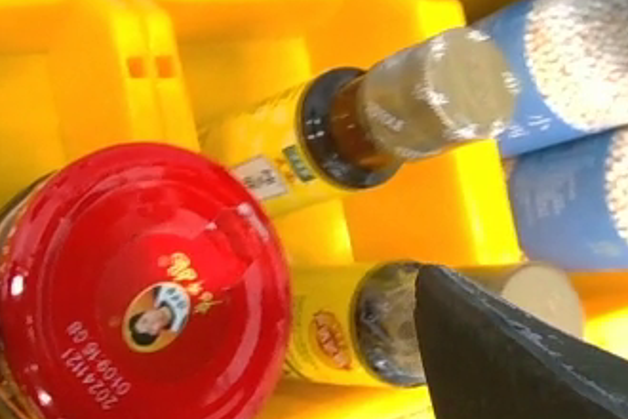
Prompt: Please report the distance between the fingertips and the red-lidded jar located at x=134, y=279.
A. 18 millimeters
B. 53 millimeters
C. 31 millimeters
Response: A

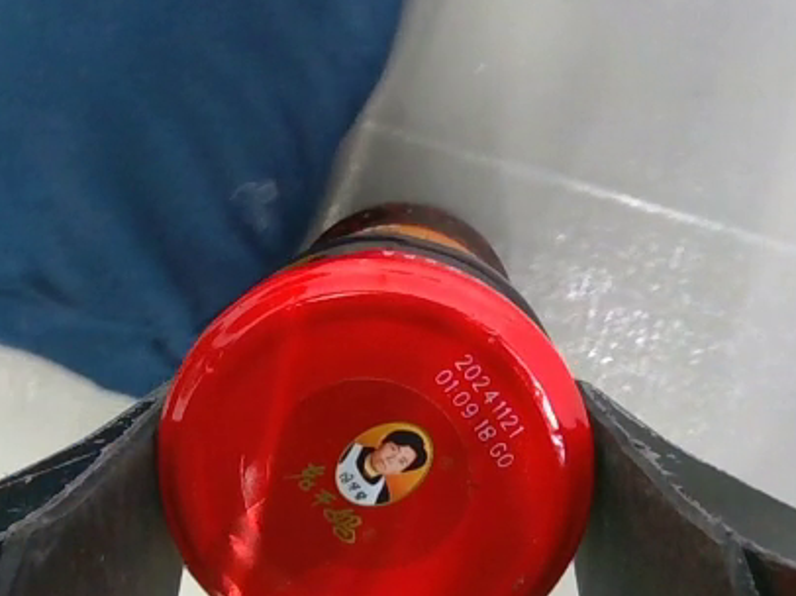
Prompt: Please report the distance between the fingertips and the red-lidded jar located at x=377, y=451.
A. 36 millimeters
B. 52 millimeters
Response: A

